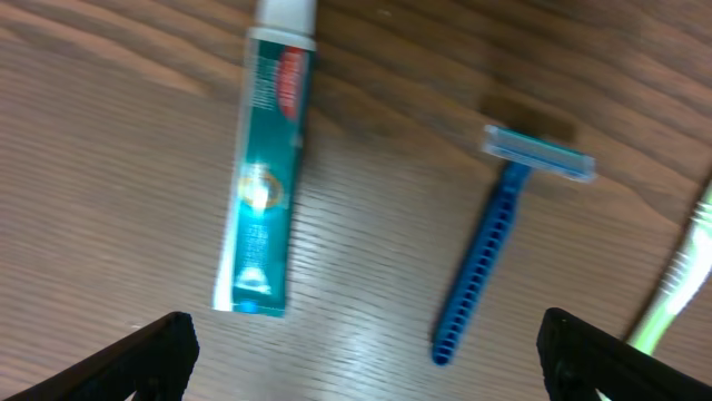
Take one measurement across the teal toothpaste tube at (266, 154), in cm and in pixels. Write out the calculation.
Real size ≈ 2.4 cm
Edges: (237, 151), (298, 159)
Apparent size = sqrt((298 - 237)^2 + (159 - 151)^2) = 62 px
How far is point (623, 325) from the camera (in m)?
0.178
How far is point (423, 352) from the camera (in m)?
0.184
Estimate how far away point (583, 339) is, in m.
0.077
